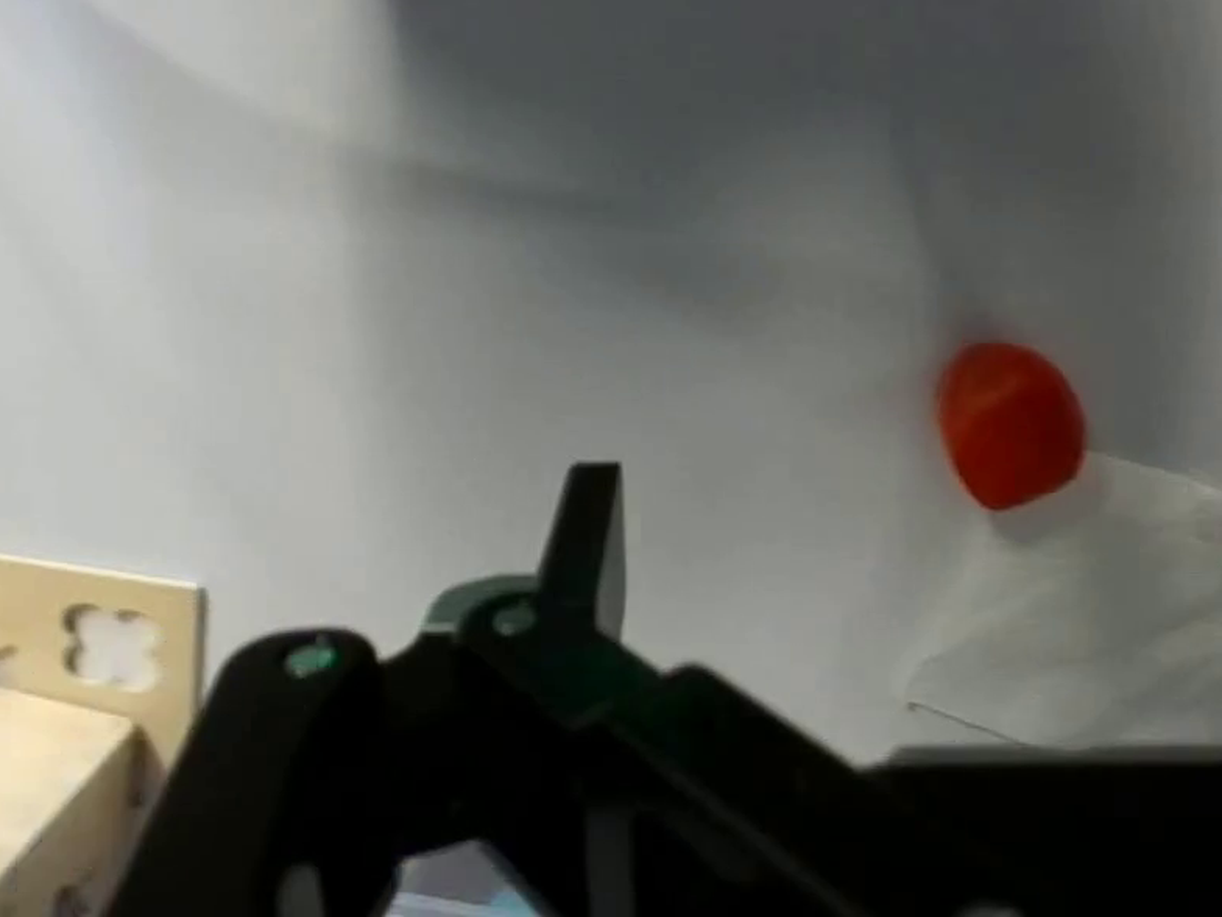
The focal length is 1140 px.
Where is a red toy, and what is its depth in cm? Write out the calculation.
Position in the image: (1010, 426)
Endpoints: (991, 341), (1031, 503)
Size in pixels = √((1031 - 991)² + (503 - 341)²) = 167 px
Actual size ≈ 6.1 cm
Distance = focal length × actual size / size in pixels = 1140 × 6.1 / 167 = 41.6 cm
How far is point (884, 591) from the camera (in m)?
0.460
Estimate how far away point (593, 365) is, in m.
0.437
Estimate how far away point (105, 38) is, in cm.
40.9
